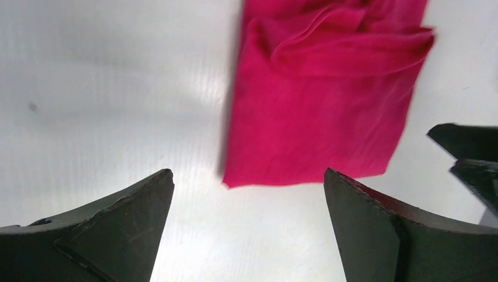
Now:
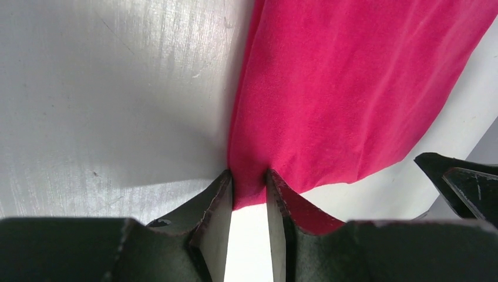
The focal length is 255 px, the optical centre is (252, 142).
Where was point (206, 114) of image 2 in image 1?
[218, 127]
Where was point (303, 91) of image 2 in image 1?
[275, 114]
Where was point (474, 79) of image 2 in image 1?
[445, 107]
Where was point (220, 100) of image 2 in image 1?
[226, 119]
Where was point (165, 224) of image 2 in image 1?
on the gripper
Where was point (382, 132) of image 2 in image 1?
[352, 145]
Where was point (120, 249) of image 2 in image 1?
on the gripper
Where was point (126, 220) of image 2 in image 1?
on the gripper
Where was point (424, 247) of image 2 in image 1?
on the gripper
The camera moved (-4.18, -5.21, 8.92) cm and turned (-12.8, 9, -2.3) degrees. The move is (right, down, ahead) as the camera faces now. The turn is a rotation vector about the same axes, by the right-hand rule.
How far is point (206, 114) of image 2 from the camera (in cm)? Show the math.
Match in image 1: (218, 127)
Lens distortion: small
With the camera's turn undone = (218, 127) rotated by (12.8, -9, 2.3) degrees = (175, 64)
Disparity in y = 64 − 114 = -50 px
Pixels from centre = 64 − 142 = -78 px
Depth = (focal length × move down − pixels from centre × move ahead) / disparity = (255 × (-5.21) − (-78) × 8.92) / (-50) = (-1328.55 − (-695.76)) / (-50) = -632.79 / (-50) = 12.7 cm
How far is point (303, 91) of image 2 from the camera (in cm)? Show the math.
Match in image 1: (275, 114)
Lens distortion: small
With the camera's turn undone = (275, 114) rotated by (12.8, -9, 2.3) degrees = (237, 54)
Disparity in x = 237 − 303 = -66 px
Pixels from centre = 237 − 252 = -15 px
Depth = (focal length × move right − pixels from centre × move ahead) / disparity = (255 × (-4.18) − (-15) × 8.92) / (-66) = (-1065.9 − (-133.8)) / (-66) = -932.1 / (-66) = 14.1 cm
